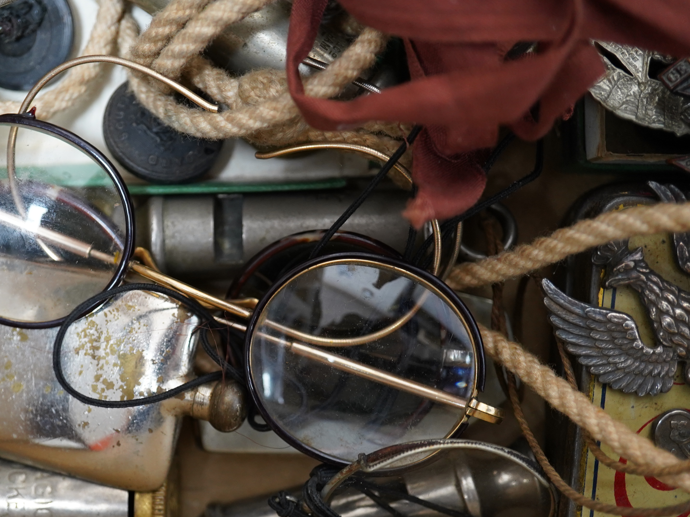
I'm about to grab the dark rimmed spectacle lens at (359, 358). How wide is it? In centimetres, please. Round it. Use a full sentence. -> Side to side, the width of the dark rimmed spectacle lens at (359, 358) is about 4 centimetres.
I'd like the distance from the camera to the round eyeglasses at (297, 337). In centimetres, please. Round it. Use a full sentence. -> As far as I can tell, the round eyeglasses at (297, 337) are 17 centimetres from the camera.
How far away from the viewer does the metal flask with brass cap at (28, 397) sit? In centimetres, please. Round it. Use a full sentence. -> The photo places the metal flask with brass cap at (28, 397) at a depth of 18 centimetres.
